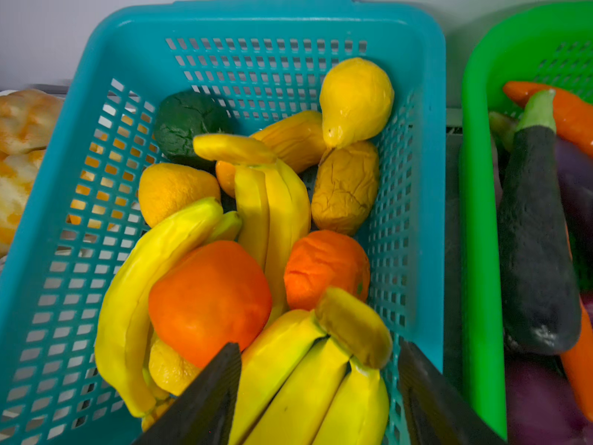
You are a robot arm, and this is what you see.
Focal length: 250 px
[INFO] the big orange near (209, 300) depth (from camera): 15.4 cm
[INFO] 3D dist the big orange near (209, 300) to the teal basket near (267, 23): 18.4 cm
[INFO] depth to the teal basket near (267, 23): 18.1 cm
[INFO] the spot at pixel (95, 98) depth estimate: 20.2 cm
